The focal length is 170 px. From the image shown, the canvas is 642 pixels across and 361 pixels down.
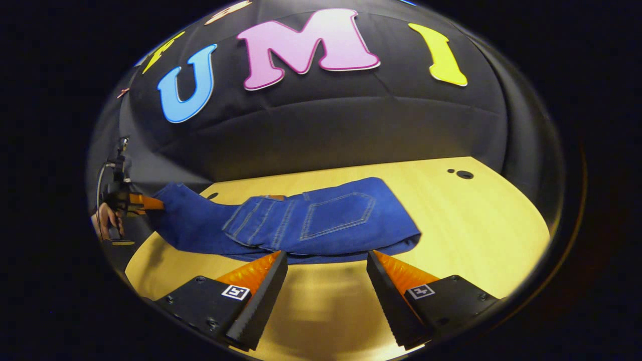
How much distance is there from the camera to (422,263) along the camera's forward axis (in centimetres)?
16.6

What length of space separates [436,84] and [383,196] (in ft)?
1.313

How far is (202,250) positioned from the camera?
25.9 centimetres

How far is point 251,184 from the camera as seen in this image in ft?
1.743

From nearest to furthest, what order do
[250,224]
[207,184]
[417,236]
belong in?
[417,236] < [250,224] < [207,184]

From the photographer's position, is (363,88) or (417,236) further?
(363,88)

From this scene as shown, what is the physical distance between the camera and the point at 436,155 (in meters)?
0.417

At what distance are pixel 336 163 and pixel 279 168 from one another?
19.5cm

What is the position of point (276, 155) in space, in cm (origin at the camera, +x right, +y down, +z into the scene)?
(-14.4, -10.5, 48.8)

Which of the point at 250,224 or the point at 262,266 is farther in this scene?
the point at 250,224

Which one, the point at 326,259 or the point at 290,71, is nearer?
the point at 326,259

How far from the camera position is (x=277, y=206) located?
0.322 metres

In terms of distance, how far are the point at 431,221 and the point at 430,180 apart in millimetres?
161

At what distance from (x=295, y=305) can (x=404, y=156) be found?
0.494 m

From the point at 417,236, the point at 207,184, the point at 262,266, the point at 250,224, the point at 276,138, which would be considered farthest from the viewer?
the point at 207,184

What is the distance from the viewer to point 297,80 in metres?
0.325

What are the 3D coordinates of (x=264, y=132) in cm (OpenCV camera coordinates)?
(-17.0, -17.4, 43.2)

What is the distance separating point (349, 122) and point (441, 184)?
298 mm

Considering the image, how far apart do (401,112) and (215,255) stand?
59.5 cm

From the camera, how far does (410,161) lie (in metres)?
0.449

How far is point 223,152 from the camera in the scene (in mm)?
486

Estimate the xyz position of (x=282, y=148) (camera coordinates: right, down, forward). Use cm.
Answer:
(-12.1, -12.6, 46.9)

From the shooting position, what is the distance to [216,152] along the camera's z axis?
48.7 cm
